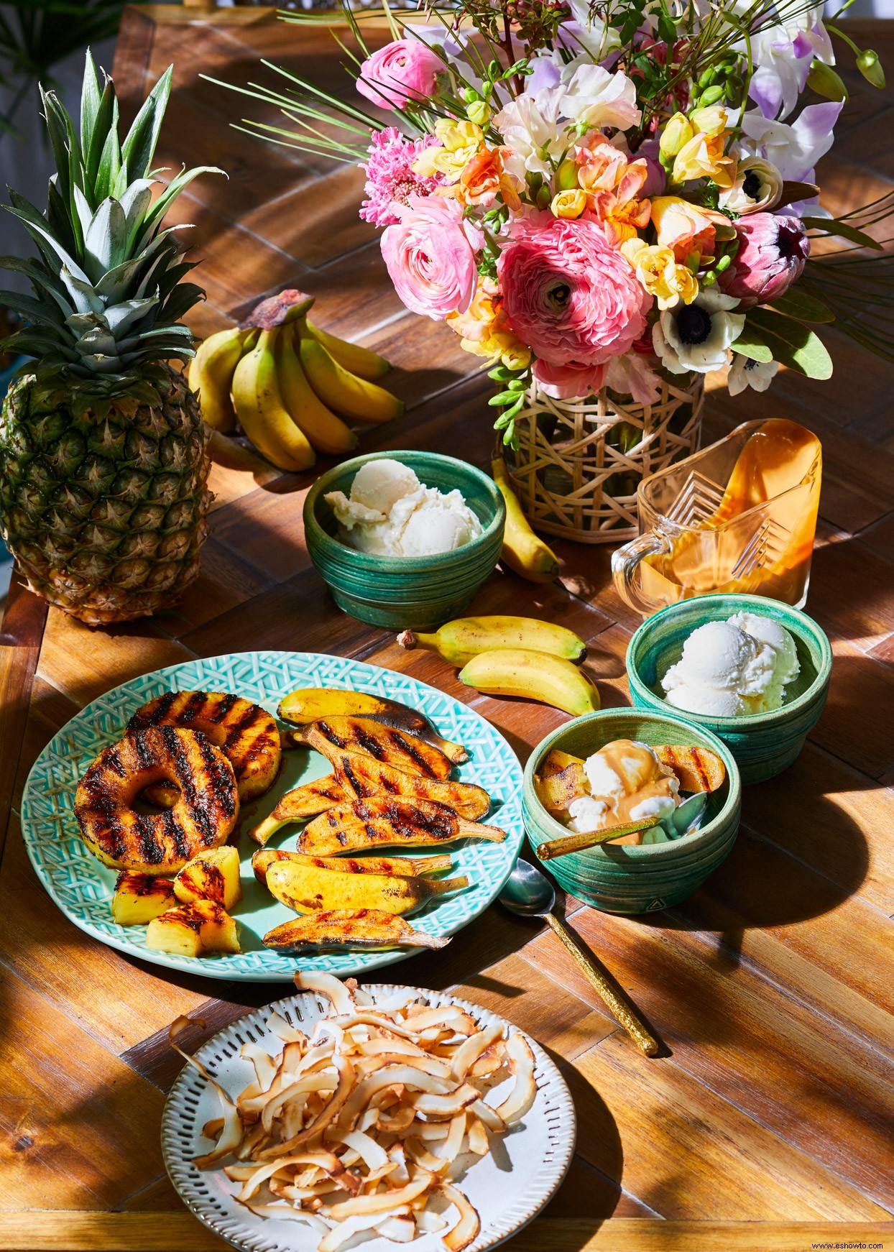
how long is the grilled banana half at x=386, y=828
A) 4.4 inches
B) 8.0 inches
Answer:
A
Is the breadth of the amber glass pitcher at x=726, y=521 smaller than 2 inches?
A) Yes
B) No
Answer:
B
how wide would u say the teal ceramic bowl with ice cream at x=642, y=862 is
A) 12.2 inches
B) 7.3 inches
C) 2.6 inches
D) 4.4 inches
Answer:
D
